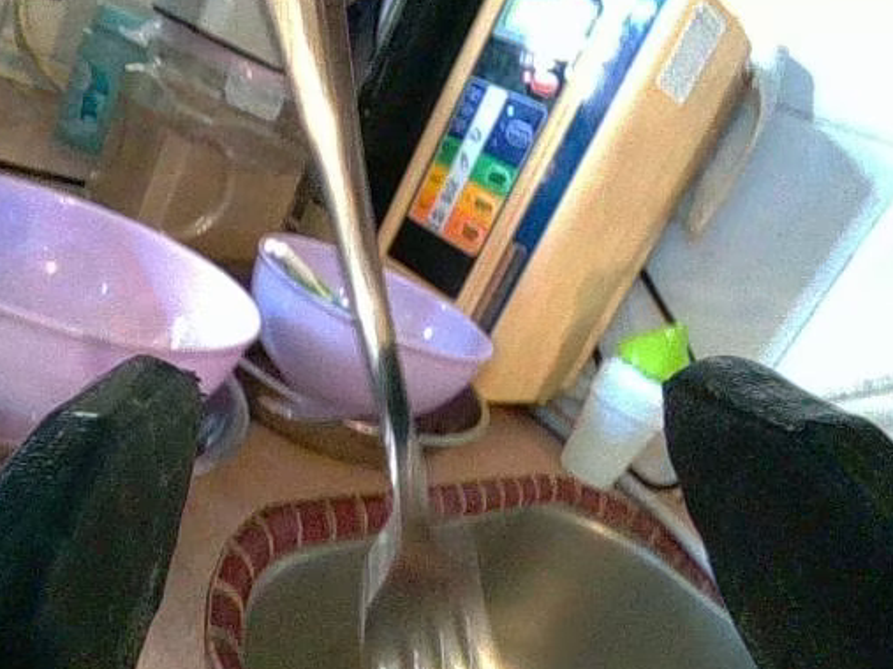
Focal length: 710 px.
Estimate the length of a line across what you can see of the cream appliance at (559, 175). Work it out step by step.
True size ~ 17.7 cm
Endpoints: (430, 115), (663, 224)
Size in the image = sqrt((663 - 430)**2 + (224 - 115)**2) = 257 px
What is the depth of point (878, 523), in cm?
6.3
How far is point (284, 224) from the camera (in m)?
0.514
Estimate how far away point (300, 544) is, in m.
0.292
